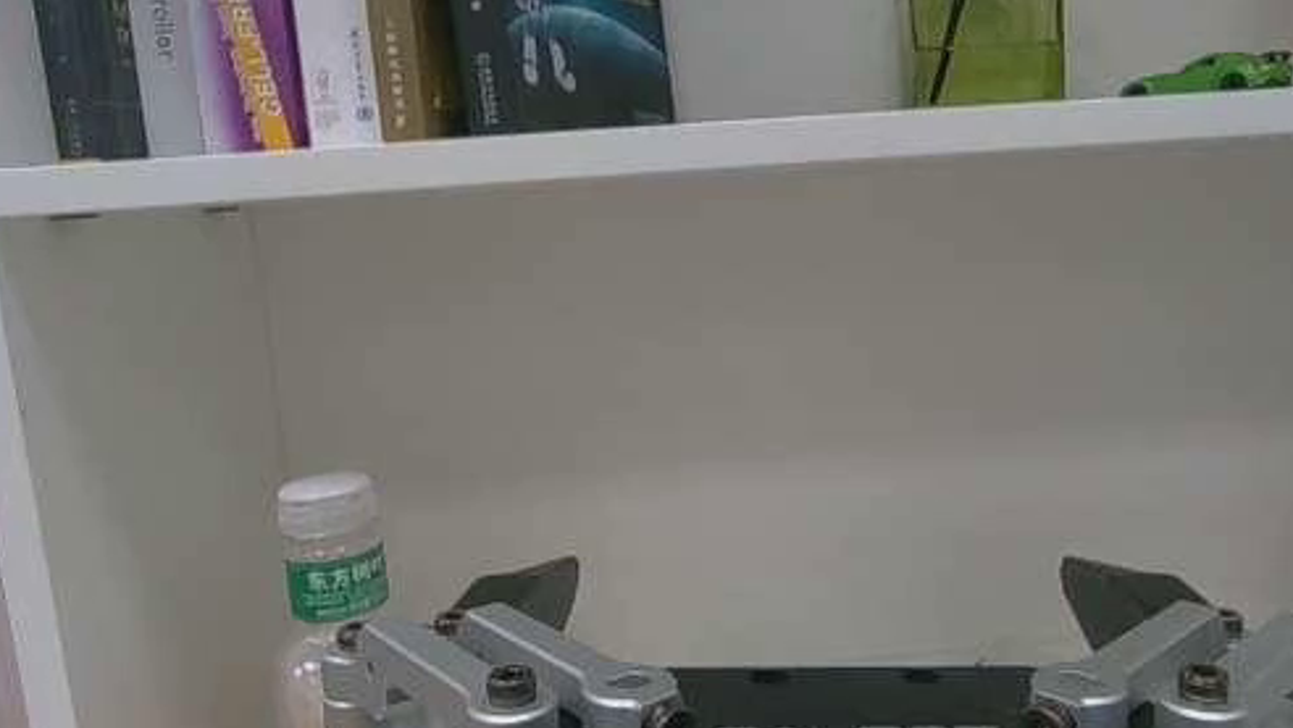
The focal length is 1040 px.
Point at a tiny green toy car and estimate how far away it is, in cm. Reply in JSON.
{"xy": [1275, 64], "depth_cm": 48.9}
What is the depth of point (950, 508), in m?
0.684
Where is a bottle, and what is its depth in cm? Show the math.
Position in the image: (1002, 51)
Edges: (904, 14), (1062, 9)
Span in the image = √((1062 − 904)² + (14 − 9)²) = 158 px
Physical span ≈ 9.2 cm
Distance from the camera = focal length × physical span ÷ span in the image = 1040 × 9.2 ÷ 158 = 60.6 cm
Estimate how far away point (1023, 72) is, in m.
0.606
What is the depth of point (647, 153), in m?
0.395
